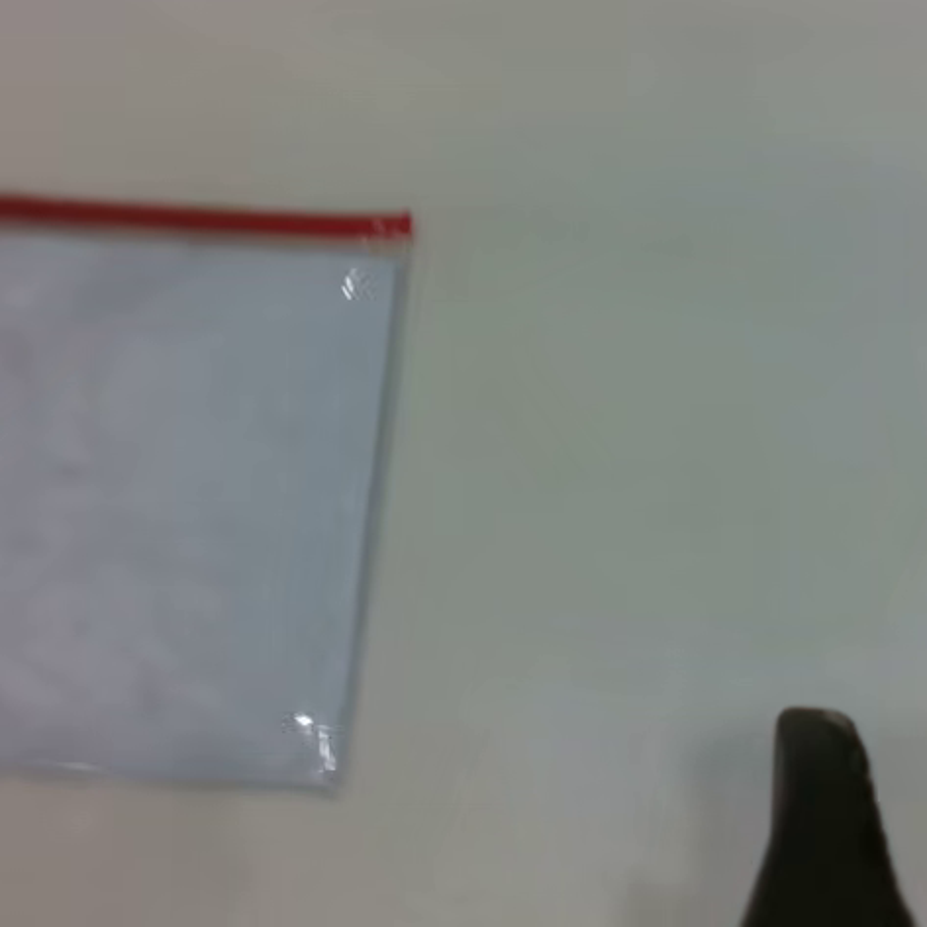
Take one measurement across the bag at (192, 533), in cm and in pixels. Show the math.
True size ≈ 23.2 cm
Endpoints: (181, 780), (207, 208)
Size in the image = √((207 − 181)² + (780 − 208)²) = 573 px
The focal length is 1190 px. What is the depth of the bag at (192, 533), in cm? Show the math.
Depth = focal length × true size ÷ size in the image = 1190 × 23.2 ÷ 573 = 48.2 cm
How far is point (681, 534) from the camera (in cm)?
46.9
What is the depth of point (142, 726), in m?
0.45
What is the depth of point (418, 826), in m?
0.44
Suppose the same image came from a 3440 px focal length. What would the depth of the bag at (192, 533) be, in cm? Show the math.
Depth = focal length × true size ÷ size in the image = 3440 × 23.2 ÷ 573 = 139.3 cm
